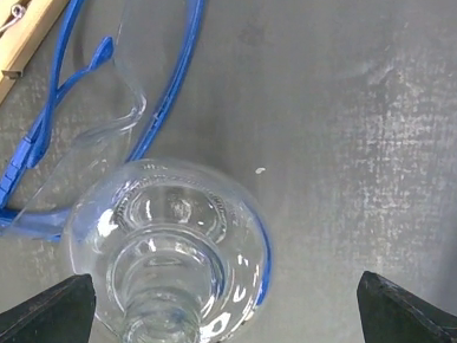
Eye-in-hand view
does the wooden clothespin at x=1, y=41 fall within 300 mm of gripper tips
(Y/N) Y
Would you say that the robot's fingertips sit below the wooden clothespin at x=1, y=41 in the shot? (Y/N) Y
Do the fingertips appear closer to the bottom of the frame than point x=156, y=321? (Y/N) N
